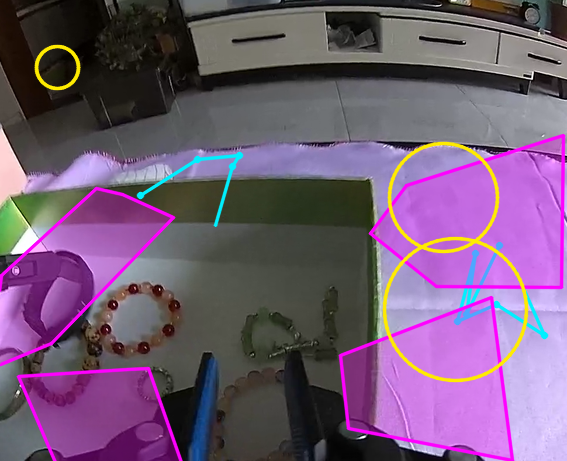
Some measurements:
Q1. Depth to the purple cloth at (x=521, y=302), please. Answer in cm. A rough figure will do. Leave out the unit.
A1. 20

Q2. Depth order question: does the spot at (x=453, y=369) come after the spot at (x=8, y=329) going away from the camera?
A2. No

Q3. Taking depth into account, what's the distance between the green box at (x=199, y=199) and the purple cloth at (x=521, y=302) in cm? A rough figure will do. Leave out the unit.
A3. 22

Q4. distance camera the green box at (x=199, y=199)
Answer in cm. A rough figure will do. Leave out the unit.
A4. 21

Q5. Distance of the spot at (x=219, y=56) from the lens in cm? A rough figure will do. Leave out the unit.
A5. 150

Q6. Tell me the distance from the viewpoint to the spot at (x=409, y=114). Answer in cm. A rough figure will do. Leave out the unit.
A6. 133

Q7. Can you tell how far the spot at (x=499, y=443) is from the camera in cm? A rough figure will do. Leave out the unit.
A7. 14

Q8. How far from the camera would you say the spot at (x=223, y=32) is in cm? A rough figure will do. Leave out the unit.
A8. 142

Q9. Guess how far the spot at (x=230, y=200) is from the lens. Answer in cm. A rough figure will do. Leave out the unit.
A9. 21

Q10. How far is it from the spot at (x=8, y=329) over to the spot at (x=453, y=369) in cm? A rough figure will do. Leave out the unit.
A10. 32

